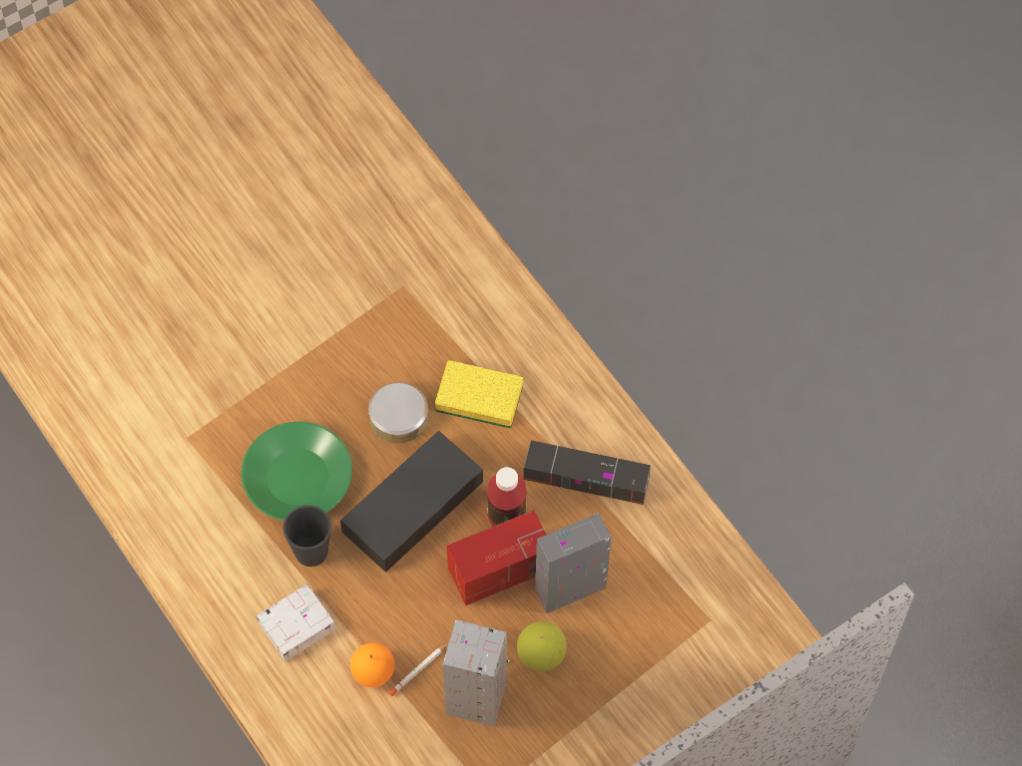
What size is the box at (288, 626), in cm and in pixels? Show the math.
Real size ≈ 8.6 cm
Edge pixels: (269, 639), (322, 605)
Apparent size = √((322 − 269)² + (639 − 605)²) = 63 px
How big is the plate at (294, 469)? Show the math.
Real size ≈ 15.7 cm
Edge pixels: (241, 479), (350, 459)
Apparent size = √((350 − 241)² + (479 − 459)²) = 111 px
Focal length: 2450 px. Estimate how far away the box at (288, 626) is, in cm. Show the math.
Distance = focal length × real size / apparent size = 2450 × 8.6 / 63 = 334.4 cm
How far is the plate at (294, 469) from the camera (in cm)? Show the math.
Distance = focal length × real size / apparent size = 2450 × 15.7 / 111 = 346.5 cm
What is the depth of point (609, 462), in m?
3.47
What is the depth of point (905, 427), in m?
4.21
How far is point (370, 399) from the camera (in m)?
3.52
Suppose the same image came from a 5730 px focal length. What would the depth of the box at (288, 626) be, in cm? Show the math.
Distance = focal length × real size / apparent size = 5730 × 8.6 / 63 = 782.2 cm
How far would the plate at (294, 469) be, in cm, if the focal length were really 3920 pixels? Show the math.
Distance = focal length × real size / apparent size = 3920 × 15.7 / 111 = 554.5 cm
